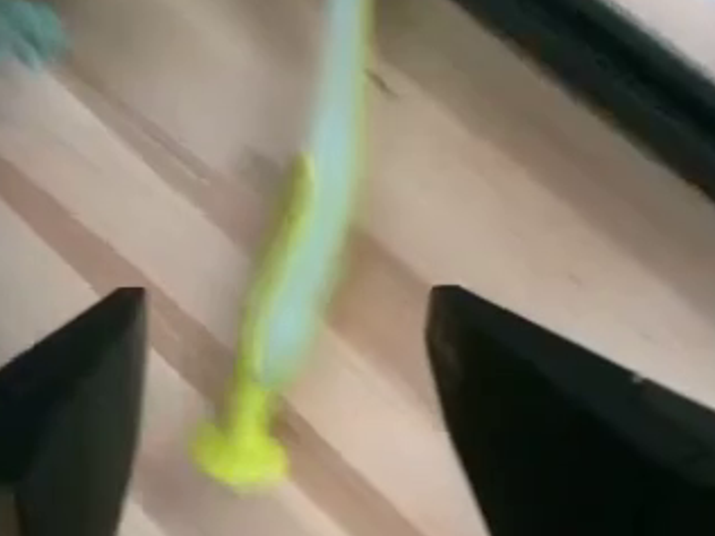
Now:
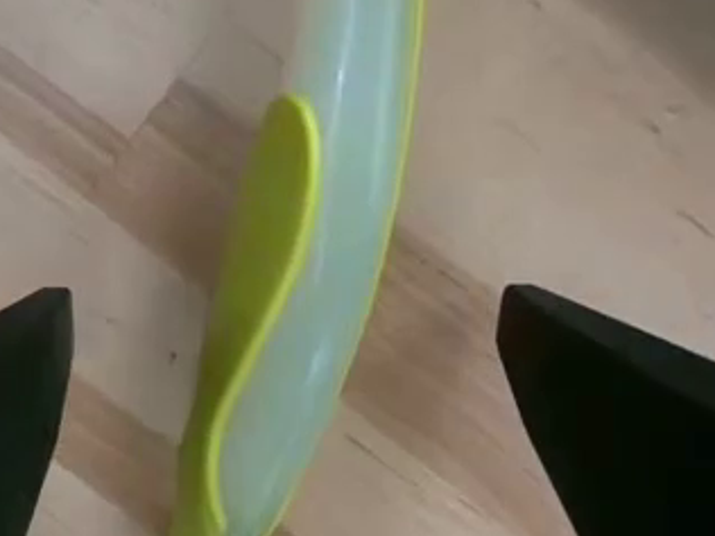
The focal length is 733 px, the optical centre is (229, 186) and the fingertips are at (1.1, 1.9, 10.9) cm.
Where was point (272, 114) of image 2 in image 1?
[292, 164]
